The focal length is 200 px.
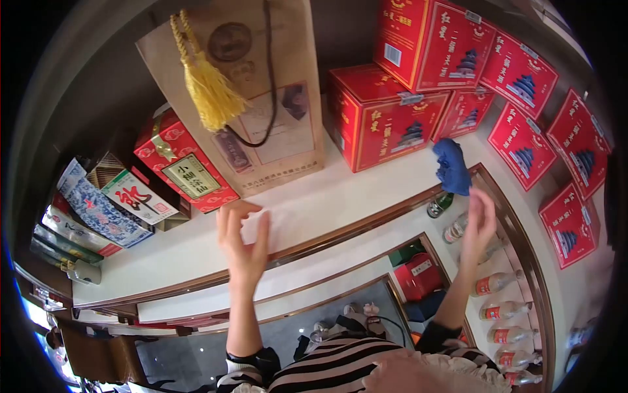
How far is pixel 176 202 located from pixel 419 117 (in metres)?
0.45

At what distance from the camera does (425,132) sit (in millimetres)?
317

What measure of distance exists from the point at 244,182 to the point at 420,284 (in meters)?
0.97

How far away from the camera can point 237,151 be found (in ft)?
0.81

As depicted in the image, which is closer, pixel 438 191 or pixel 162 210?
pixel 162 210

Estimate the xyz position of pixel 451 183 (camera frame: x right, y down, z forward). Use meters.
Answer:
(0.250, -0.030, 0.300)

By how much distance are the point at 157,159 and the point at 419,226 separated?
2.601 ft

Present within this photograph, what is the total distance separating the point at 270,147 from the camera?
267 mm

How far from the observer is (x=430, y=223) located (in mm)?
685

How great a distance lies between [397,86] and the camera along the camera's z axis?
244 mm

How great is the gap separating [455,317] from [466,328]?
432mm

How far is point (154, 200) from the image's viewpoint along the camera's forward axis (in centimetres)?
25.0

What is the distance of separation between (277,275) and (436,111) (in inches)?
28.76

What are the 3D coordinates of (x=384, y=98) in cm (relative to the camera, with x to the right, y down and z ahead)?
(9.0, -12.8, 22.3)

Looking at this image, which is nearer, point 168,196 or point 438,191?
point 168,196

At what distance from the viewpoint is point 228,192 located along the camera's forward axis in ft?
1.04

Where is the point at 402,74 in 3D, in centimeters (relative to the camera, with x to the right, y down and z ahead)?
(12.5, -17.7, 22.4)

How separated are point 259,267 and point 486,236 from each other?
0.33 m

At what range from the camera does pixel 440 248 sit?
2.116ft

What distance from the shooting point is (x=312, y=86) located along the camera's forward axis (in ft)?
0.68
